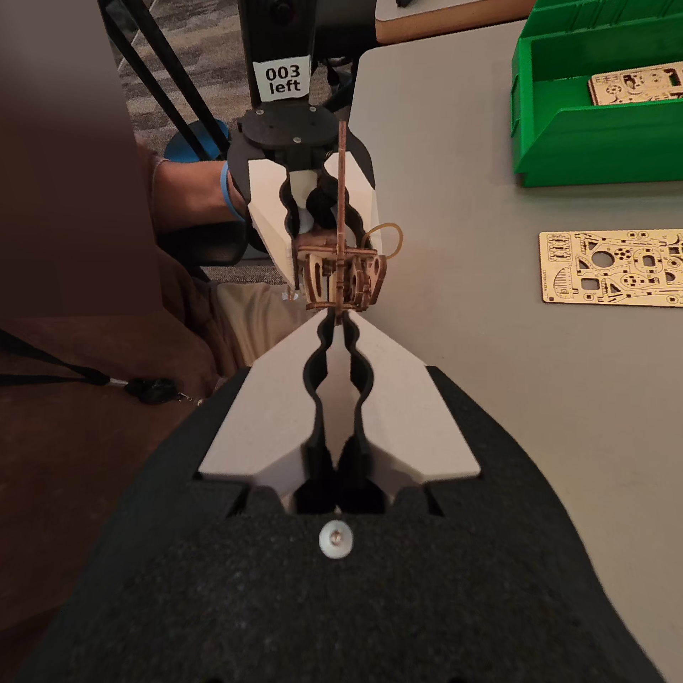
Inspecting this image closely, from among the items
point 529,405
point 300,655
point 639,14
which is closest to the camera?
point 300,655

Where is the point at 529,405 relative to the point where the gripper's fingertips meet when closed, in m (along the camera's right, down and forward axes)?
(0.191, 0.080, 0.137)

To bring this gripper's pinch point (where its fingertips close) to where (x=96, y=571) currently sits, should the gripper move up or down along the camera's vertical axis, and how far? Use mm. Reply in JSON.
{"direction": "down", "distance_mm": 55}

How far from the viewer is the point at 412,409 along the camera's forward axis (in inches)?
3.14

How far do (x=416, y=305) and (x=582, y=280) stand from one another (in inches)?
6.98

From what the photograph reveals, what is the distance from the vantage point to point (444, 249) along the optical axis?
36.3 cm

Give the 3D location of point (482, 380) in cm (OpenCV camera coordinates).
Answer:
(15.0, 4.2, 30.6)

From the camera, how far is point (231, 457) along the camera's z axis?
0.221 feet

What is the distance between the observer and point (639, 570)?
0.235 metres

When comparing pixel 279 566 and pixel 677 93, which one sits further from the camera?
pixel 677 93

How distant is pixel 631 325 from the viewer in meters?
0.291

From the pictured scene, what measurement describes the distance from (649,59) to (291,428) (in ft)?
2.088

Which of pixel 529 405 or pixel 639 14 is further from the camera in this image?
pixel 639 14

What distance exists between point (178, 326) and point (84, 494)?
169 millimetres

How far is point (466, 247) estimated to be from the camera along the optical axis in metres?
0.357

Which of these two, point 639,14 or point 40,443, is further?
point 639,14

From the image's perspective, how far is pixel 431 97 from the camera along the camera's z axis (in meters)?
0.446

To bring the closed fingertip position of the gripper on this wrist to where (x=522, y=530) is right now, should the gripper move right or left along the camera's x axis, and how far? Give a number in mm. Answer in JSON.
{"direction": "right", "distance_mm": 35}

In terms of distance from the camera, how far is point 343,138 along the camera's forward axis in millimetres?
177

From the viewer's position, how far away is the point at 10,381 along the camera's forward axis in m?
0.193

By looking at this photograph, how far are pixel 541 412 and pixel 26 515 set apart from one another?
0.428 metres

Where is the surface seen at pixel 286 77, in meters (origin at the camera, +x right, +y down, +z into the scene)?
(-0.039, -0.189, 0.205)

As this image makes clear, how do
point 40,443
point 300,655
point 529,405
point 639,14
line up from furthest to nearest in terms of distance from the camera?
point 639,14
point 529,405
point 40,443
point 300,655

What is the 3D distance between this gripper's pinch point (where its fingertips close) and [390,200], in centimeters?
31.9

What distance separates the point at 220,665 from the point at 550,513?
0.061 meters

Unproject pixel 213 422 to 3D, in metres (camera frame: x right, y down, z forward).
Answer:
(-0.034, 0.021, 0.076)

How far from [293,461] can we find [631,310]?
39.0 cm
